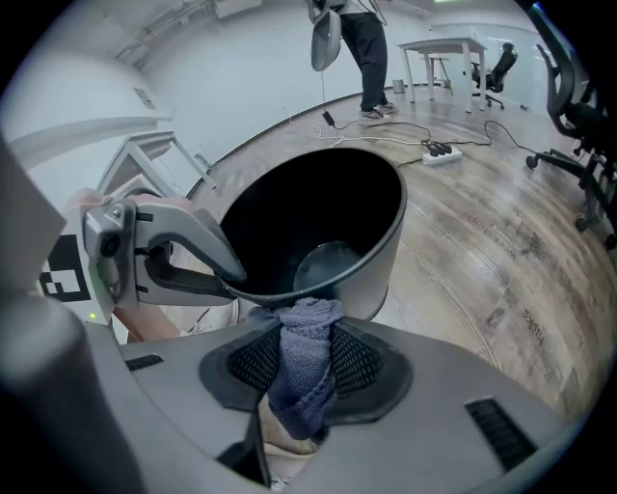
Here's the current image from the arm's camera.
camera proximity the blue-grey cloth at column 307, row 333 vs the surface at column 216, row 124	the blue-grey cloth at column 307, row 333
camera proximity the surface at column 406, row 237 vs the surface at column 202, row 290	the surface at column 202, row 290
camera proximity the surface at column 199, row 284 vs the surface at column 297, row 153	the surface at column 199, row 284
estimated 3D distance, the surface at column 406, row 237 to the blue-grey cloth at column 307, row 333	35.8 centimeters
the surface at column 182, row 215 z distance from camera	9.5 centimeters
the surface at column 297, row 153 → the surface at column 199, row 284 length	114.0 centimeters
